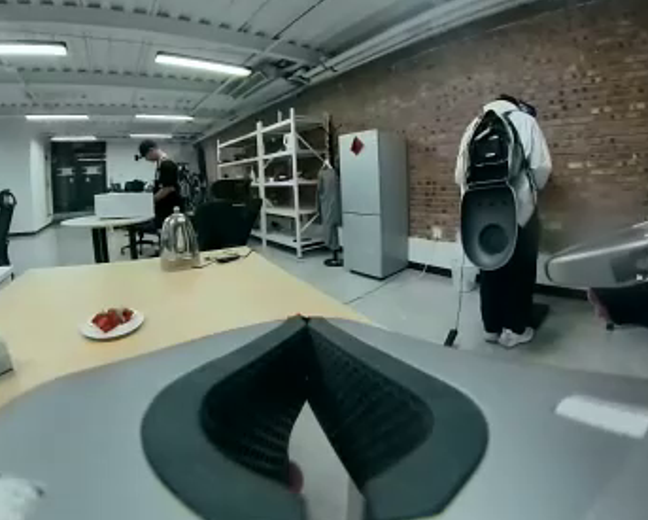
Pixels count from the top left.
### In this picture, how far from the camera is point column 363, row 38? Tell me briefly.
Maybe 9.6 feet.

### Please give distance of the plate near column 110, row 324 from point column 159, row 31. Answer in a sentence.
That's roughly 9.9 feet.

### Can you tell how far the plate near column 110, row 324 is from the camera? Tell me briefly.
Depth: 1.9 feet.

### Compare the depth of point column 501, row 10 and point column 301, row 21. Which is farther? Answer in a sentence.
Point column 301, row 21 is further away.

### What's the distance to point column 465, row 271 from the camera position? Tell me briefly.
Around 8.5 feet.

